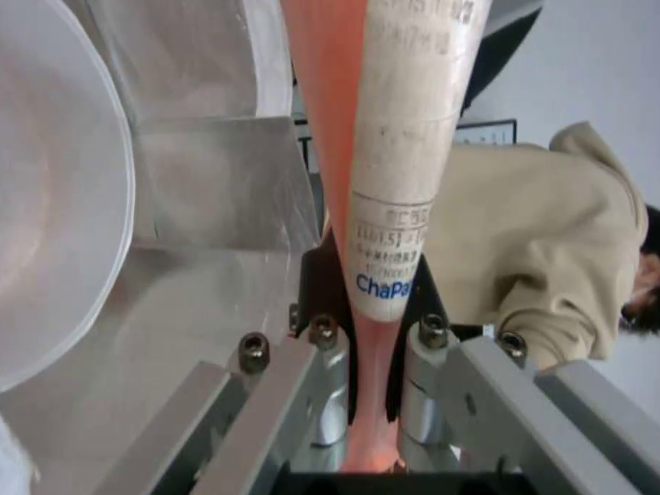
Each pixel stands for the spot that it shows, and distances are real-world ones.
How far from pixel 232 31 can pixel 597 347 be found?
2.383 ft

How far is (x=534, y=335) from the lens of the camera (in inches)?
24.32

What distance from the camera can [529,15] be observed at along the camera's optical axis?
1177mm

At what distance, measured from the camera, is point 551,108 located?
7.537ft

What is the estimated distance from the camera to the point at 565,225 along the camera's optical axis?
0.692 metres

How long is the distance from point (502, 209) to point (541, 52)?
6.687ft

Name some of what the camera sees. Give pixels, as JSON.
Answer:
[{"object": "white plastic bowl", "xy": [44, 187]}, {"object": "red paper cup", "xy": [390, 130]}]

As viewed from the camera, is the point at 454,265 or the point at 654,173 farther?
the point at 654,173

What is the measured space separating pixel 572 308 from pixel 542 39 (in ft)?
7.074

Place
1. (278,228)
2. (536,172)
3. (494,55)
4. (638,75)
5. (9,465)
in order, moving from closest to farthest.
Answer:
(9,465) < (278,228) < (536,172) < (494,55) < (638,75)

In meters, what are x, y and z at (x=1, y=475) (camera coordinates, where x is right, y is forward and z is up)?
(-0.116, 0.122, -0.060)

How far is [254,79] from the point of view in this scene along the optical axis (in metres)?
0.278

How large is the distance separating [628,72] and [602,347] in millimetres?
2226

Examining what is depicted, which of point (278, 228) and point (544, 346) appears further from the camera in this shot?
point (544, 346)

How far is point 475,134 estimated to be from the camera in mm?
2290

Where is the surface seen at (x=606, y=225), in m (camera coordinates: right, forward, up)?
(0.526, 0.671, 0.032)

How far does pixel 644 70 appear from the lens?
7.004 ft

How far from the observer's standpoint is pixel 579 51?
2.210 metres
